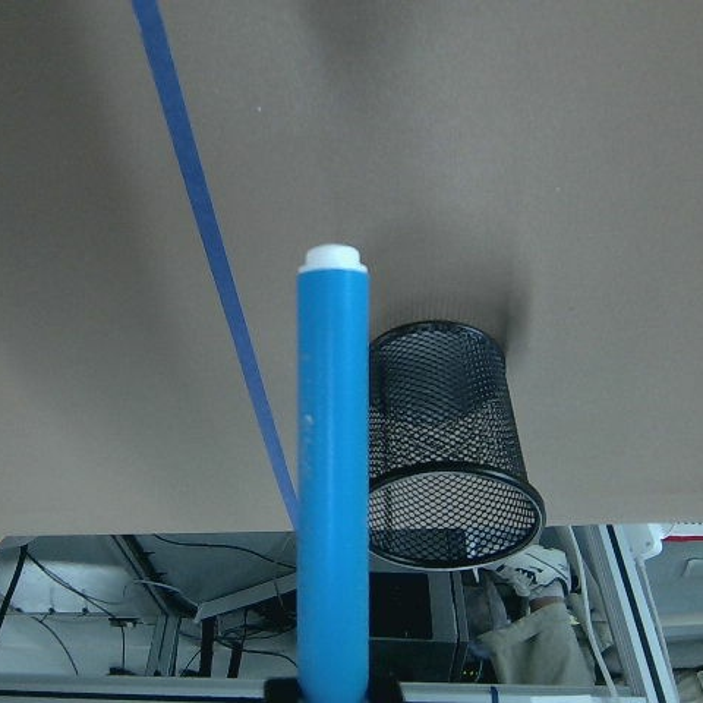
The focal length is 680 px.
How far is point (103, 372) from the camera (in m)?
0.415
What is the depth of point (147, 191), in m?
0.307
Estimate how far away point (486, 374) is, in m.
0.336
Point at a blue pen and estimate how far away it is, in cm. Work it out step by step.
Pixel: (333, 277)
Opposite edges: (299, 473), (366, 473)
Apparent size = 366 - 299 = 67 px
Actual size ≈ 1.3 cm
Depth = focal length × actual size / apparent size = 680 × 1.3 / 67 = 13.2 cm
